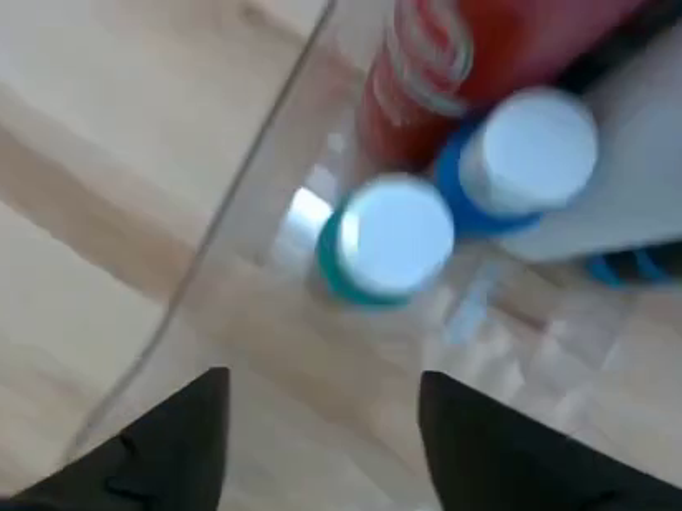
Prompt: Exercise: find the lateral displacement from the fingertips to the white cap at (530, 156). In millimetres, please. Tell me briefly.
Response: Roughly 49 mm to the right for the white cap at (530, 156).

Prompt: Does pointing the jaws straight at the red bottle require an upward or a downward shift in the gripper camera image? Tell me briefly.
Response: Looks like up.

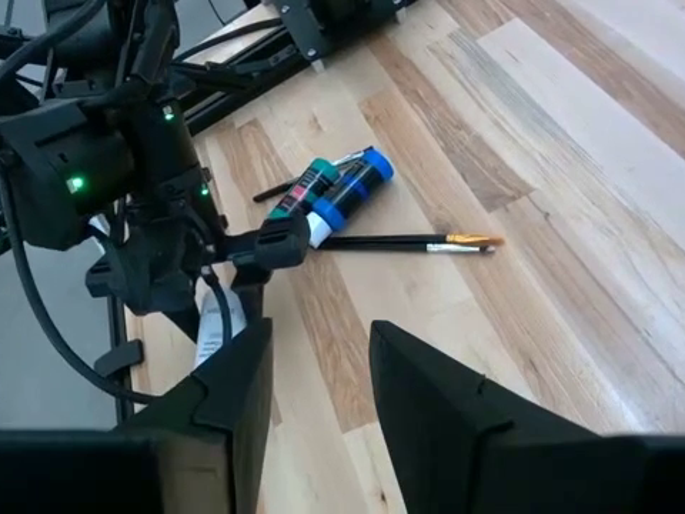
Prompt: Exercise: find the lateral displacement from the fingertips to the white bottle. In millimetres, please. Tell me briefly.
Response: Roughly 68 mm to the left for the white bottle.

